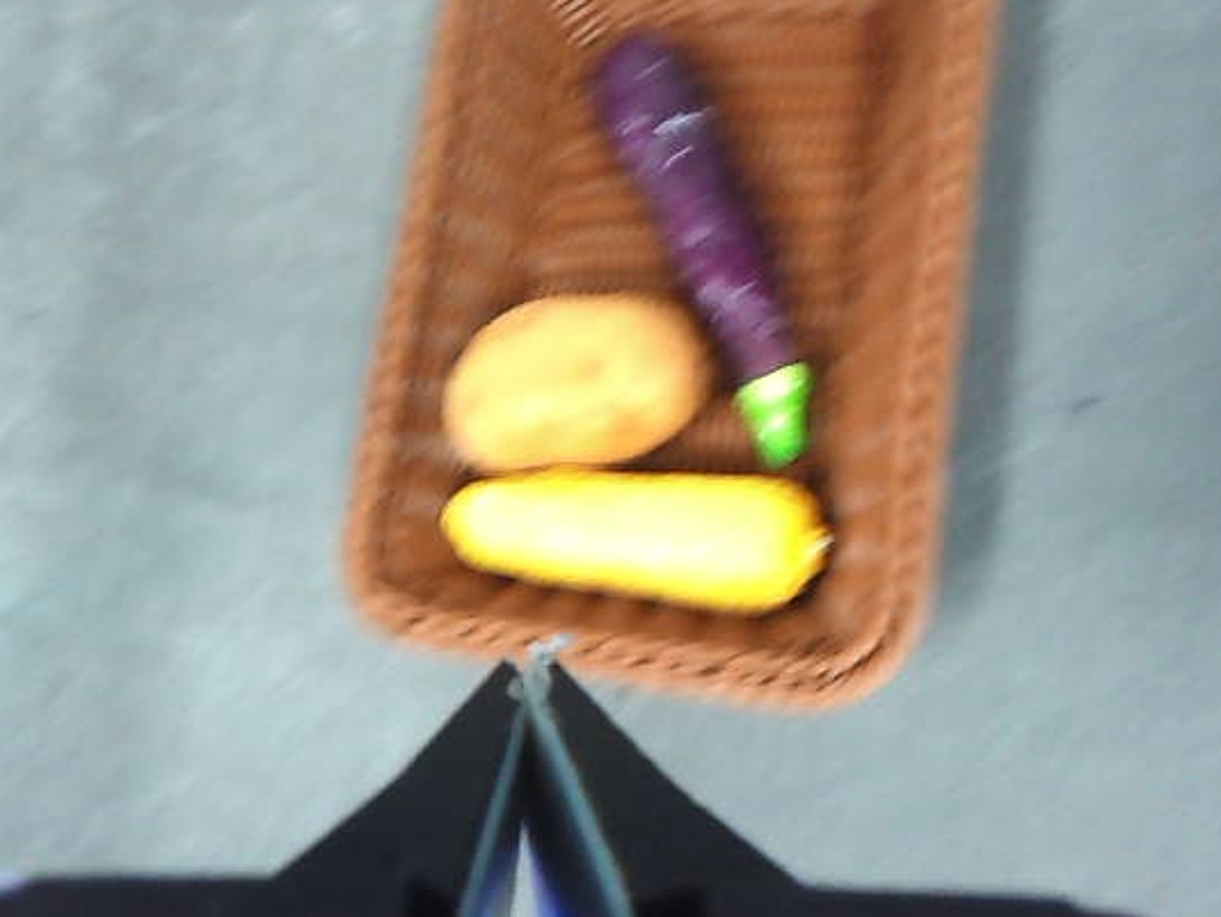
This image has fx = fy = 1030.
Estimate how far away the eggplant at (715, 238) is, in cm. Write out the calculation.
True size ≈ 16.0 cm
Edge pixels: (620, 39), (806, 427)
Size in pixels = √((806 − 620)² + (427 − 39)²) = 430 px
Depth = focal length × true size / size in pixels = 1030 × 16.0 / 430 = 38.3 cm
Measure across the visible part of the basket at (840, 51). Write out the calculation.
True size ≈ 19.5 cm
Edge pixels: (394, 266), (959, 330)
Size in pixels = √((959 − 394)² + (330 − 266)²) = 569 px
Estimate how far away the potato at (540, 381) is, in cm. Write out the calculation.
True size ≈ 9.4 cm
Edge pixels: (446, 388), (709, 371)
Size in pixels = √((709 − 446)² + (388 − 371)²) = 264 px
Depth = focal length × true size / size in pixels = 1030 × 9.4 / 264 = 36.7 cm
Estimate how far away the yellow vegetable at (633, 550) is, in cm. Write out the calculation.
True size ≈ 4.1 cm
Edge pixels: (632, 594), (637, 475)
Size in pixels = √((637 − 632)² + (594 − 475)²) = 119 px
Depth = focal length × true size / size in pixels = 1030 × 4.1 / 119 = 35.5 cm
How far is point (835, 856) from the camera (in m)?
0.357
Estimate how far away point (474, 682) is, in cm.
40.9
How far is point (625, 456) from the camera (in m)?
0.360
